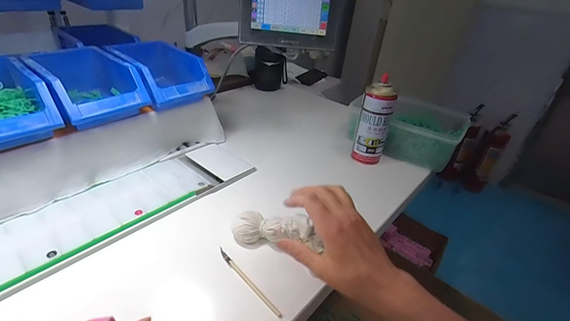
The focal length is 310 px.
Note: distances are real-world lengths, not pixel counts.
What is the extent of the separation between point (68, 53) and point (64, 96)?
177 millimetres

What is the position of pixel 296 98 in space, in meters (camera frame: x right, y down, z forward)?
(0.033, -0.186, 0.940)

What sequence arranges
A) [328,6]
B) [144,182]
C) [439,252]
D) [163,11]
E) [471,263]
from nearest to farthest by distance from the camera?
[144,182] < [328,6] < [163,11] < [439,252] < [471,263]

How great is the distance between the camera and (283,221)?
17.72 inches

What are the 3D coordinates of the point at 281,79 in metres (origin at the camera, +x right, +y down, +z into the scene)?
(-0.012, -0.272, 1.046)

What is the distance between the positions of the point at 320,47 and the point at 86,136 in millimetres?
462

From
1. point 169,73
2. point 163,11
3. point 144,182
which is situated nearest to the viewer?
point 144,182

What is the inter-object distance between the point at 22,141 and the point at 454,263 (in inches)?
72.30

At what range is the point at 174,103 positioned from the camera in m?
0.568

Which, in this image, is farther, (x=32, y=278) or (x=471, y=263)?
(x=471, y=263)

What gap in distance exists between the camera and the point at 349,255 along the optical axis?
0.998 ft

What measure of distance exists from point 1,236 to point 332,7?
2.162 ft

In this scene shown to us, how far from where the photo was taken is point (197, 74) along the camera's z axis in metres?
0.611

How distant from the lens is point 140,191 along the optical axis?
1.699ft

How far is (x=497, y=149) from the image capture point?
189.4cm

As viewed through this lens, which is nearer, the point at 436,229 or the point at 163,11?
the point at 163,11

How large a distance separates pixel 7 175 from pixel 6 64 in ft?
0.621

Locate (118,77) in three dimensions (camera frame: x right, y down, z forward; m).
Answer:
(-0.299, -0.150, 0.563)

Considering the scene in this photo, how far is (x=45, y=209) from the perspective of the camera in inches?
18.38

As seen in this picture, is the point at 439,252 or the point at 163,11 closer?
the point at 163,11

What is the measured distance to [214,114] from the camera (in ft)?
2.189

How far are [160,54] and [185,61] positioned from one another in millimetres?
112

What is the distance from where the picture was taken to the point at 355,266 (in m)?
0.302
